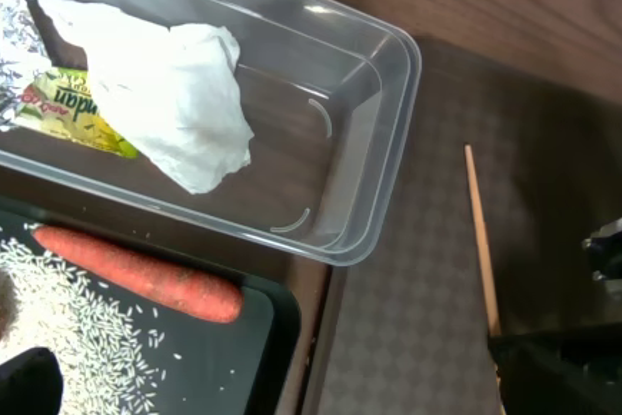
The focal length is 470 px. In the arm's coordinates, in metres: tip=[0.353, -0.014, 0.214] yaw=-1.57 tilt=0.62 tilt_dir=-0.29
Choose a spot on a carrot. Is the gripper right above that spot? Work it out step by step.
Carrot: pixel (143, 274)
Going straight down, the gripper lands at: (216, 300)
Gap right in the image ≈ -0.045 m
Gap up in the image ≈ 0.016 m
Image right, in the arm's axes = (cos(yaw), sin(yaw)) = (cos(-1.57), sin(-1.57)) = (0.001, -1.000)
Image up, in the arm's axes = (-sin(yaw), cos(yaw)) = (1.000, 0.001)
Move = gap right * image right + gap up * image up = -0.045 * (0.001, -1.000) + 0.016 * (1.000, 0.001) = (0.016, 0.045) m
Goal = tip + move = (0.353, -0.014) + (0.016, 0.045) = (0.369, 0.031) m
Length of the move = sqrt(0.016^2 + 0.045^2) = 0.048 m
Lined up (within 0.02 m)? 0.048 >= 0.02, so no
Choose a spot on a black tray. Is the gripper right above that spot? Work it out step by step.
Black tray: pixel (256, 348)
Going straight down, the gripper lands at: (216, 300)
Gap right in the image ≈ 0.029 m
Gap up in the image ≈ -0.034 m
Image right, in the arm's axes = (cos(yaw), sin(yaw)) = (cos(-1.57), sin(-1.57)) = (0.001, -1.000)
Image up, in the arm's axes = (-sin(yaw), cos(yaw)) = (1.000, 0.001)
Move = gap right * image right + gap up * image up = 0.029 * (0.001, -1.000) + (-0.034) * (1.000, 0.001) = (-0.034, -0.029) m
Goal = tip + move = (0.353, -0.014) + (-0.034, -0.029) = (0.319, -0.043) m
Length of the move = sqrt((-0.034)^2 + (-0.029)^2) = 0.045 m
Lined up (within 0.02 m)? 0.045 >= 0.02, so no
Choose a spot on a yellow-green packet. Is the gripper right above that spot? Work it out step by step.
Yellow-green packet: pixel (79, 105)
Going straight down, the gripper lands at: (216, 300)
Gap right in the image ≈ -0.091 m
Gap up in the image ≈ 0.122 m
Image right, in the arm's axes = (cos(yaw), sin(yaw)) = (cos(-1.57), sin(-1.57)) = (0.001, -1.000)
Image up, in the arm's axes = (-sin(yaw), cos(yaw)) = (1.000, 0.001)
Move = gap right * image right + gap up * image up = -0.091 * (0.001, -1.000) + 0.122 * (1.000, 0.001) = (0.122, 0.091) m
Goal = tip + move = (0.353, -0.014) + (0.122, 0.091) = (0.475, 0.077) m
Length of the move = sqrt(0.122^2 + 0.091^2) = 0.152 m
Lined up (within 0.02 m)? 0.152 >= 0.02, so no
